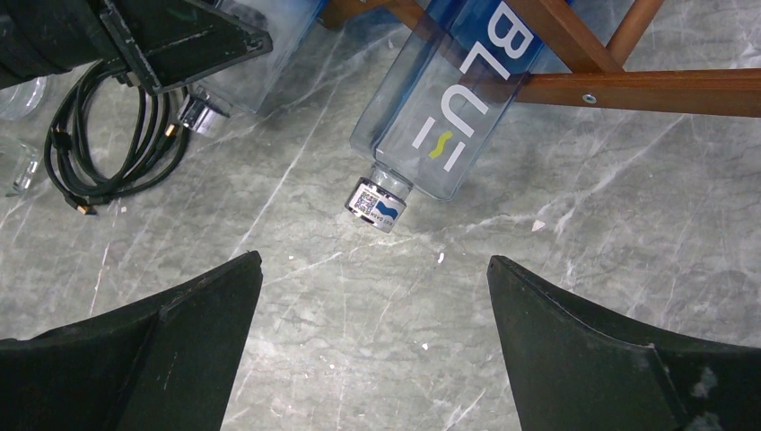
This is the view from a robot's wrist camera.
Prompt: Answer left or right: which side of the bottle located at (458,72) is the hand on in the photo?
Response: left

Prompt: Would a 8 inches advance along the gripper axis leave the fingertips short of the level of the bottle? True or false?
Response: false

Prompt: is the bottle down or up from the silver cap located at (373,204) in the photo? one word answer
Response: up

